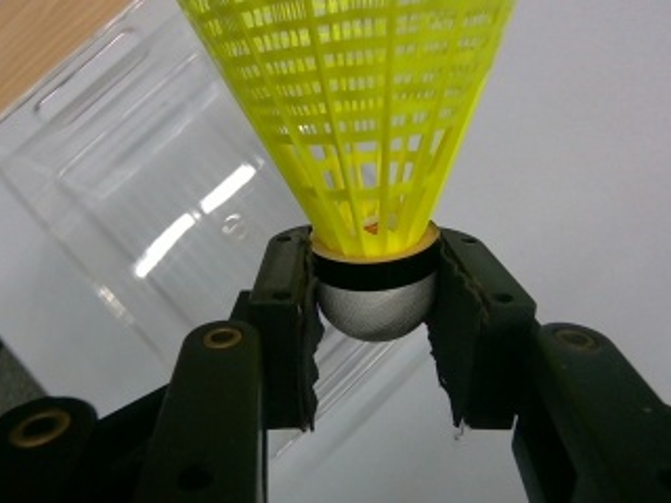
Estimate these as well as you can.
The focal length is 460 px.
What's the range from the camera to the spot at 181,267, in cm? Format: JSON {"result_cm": 33.0}
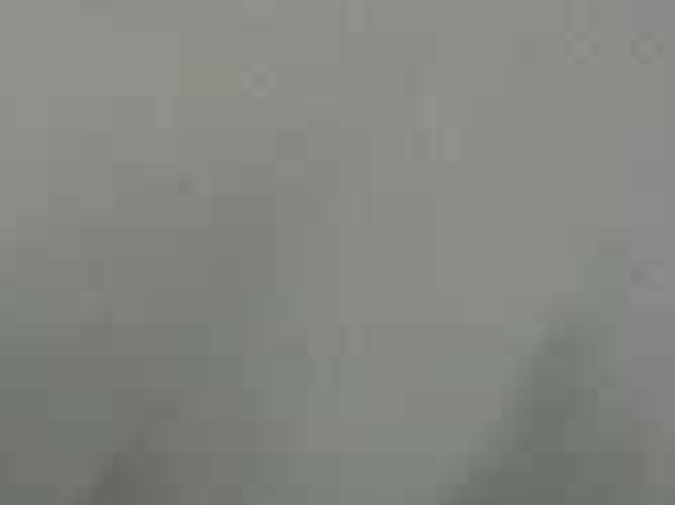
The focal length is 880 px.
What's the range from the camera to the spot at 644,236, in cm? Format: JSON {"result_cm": 15.7}
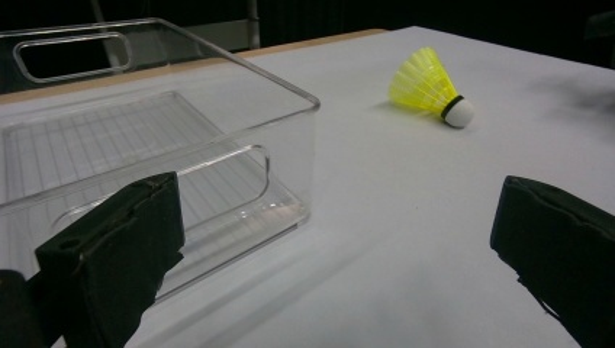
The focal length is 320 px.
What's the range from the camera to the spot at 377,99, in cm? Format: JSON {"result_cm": 35.8}
